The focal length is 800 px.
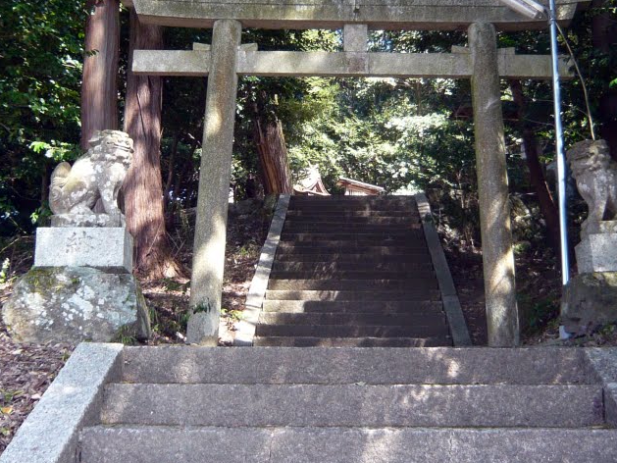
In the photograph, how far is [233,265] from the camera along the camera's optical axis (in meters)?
11.4

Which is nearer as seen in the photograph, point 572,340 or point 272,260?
point 572,340

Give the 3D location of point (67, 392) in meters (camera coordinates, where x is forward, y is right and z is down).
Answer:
(4.63, -1.35, 0.90)

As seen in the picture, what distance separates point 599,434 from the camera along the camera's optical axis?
4.21m

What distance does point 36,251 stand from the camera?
5.99 m

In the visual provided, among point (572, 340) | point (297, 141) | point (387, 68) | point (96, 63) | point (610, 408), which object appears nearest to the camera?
point (610, 408)

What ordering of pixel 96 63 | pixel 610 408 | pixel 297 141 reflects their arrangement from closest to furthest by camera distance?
1. pixel 610 408
2. pixel 96 63
3. pixel 297 141

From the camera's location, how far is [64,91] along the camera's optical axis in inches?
350

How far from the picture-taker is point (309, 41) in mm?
13412

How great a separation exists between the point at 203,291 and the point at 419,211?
6.21 metres

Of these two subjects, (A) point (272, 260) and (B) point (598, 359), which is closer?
(B) point (598, 359)

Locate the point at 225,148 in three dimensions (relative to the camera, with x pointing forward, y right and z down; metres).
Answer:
(6.86, -0.71, -0.71)

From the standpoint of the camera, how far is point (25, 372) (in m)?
5.02

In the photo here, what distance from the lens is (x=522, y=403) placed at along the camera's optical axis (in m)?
4.59

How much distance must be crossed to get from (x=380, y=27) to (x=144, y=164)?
3912mm

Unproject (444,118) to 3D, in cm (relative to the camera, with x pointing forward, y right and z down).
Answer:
(1505, 262, -217)

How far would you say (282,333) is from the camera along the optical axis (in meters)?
8.75

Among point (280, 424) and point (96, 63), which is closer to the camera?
point (280, 424)

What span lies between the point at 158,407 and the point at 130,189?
538cm

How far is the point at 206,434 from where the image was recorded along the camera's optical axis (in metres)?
4.28

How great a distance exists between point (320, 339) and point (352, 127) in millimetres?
10612

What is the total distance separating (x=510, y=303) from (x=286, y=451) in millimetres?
2916

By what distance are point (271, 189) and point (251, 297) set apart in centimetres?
504
